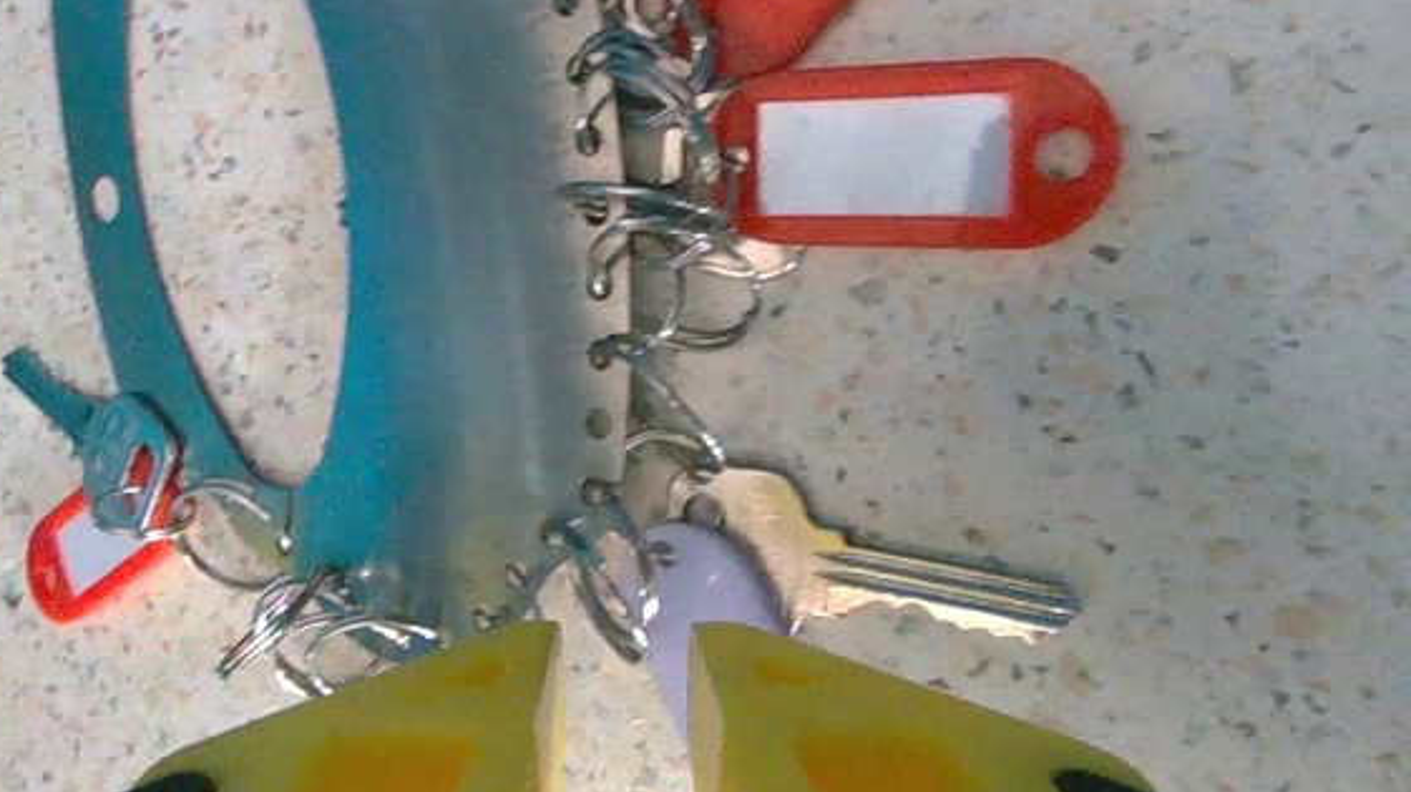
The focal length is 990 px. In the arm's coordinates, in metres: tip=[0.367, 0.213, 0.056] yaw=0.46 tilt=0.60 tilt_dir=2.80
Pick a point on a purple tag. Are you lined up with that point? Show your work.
Purple tag: pixel (705, 592)
Going straight down, the gripper lands at: (767, 545)
Gap right in the image ~ -0.008 m
Gap up in the image ~ -0.007 m
Image right, in the arm's axes = (cos(yaw), sin(yaw)) = (cos(0.46), sin(0.46)) = (0.896, 0.444)
Image up, in the arm's axes = (-sin(yaw), cos(yaw)) = (-0.444, 0.896)
Move = gap right * image right + gap up * image up = -0.008 * (0.896, 0.444) + (-0.007) * (-0.444, 0.896) = (-0.004, -0.010) m
Target = tip + move = (0.367, 0.213) + (-0.004, -0.010) = (0.363, 0.203) m
Length of the move = sqrt((-0.004)**2 + (-0.010)**2) = 0.011 m
Lined up (within 0.02 m)? 0.011 < 0.02, so yes
